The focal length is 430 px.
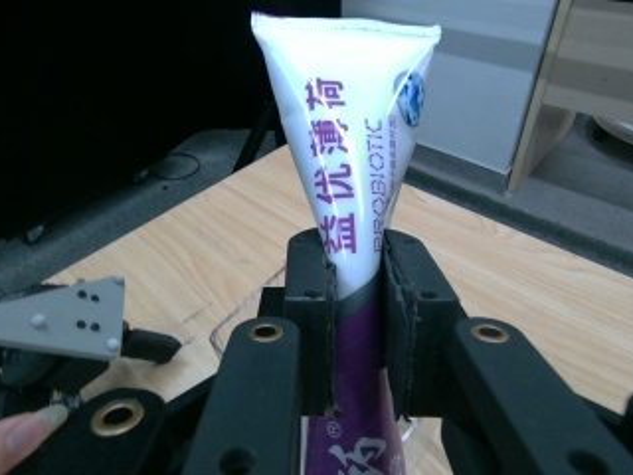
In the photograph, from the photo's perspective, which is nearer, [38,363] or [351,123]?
[351,123]

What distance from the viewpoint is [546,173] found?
5.083 feet

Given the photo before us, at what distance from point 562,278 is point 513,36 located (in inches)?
42.14

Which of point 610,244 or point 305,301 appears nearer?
point 305,301

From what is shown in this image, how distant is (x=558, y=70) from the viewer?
1186 millimetres

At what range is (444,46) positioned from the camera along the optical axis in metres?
1.351

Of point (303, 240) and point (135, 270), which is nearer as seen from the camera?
point (303, 240)

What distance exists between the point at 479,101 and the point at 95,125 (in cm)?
125.7

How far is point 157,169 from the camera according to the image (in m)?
1.768

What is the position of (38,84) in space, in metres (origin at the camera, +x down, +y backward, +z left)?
(-0.442, -1.223, 0.801)

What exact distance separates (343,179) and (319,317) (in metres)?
0.029

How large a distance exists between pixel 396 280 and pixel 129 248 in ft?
1.358

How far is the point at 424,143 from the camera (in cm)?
160.2

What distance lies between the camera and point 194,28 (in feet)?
4.991

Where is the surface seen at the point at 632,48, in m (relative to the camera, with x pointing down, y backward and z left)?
(-0.467, -1.059, -0.779)

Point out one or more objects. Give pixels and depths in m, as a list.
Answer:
- toothpaste tube (345, 149): 0.087 m

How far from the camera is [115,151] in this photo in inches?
59.70

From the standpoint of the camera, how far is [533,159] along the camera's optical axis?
149.1 centimetres
